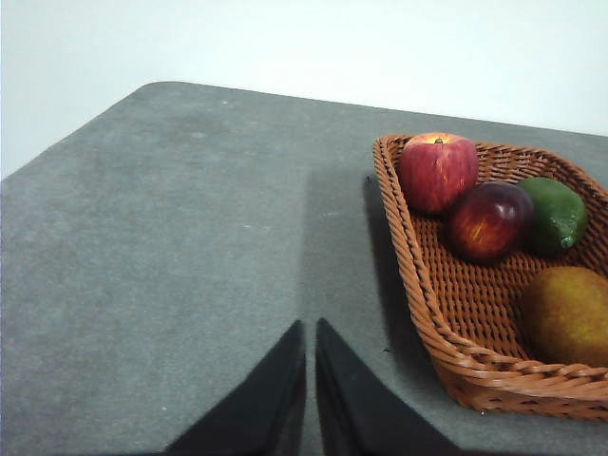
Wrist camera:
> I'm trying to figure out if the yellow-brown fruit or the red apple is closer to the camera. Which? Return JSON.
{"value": "yellow-brown fruit"}
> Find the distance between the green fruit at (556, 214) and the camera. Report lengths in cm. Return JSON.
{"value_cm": 33.7}
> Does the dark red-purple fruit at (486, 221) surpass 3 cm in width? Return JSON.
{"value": true}
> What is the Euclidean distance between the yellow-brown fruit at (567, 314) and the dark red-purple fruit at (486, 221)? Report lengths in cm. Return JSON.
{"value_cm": 9.5}
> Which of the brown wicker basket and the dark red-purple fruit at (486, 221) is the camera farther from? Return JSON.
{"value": "dark red-purple fruit"}
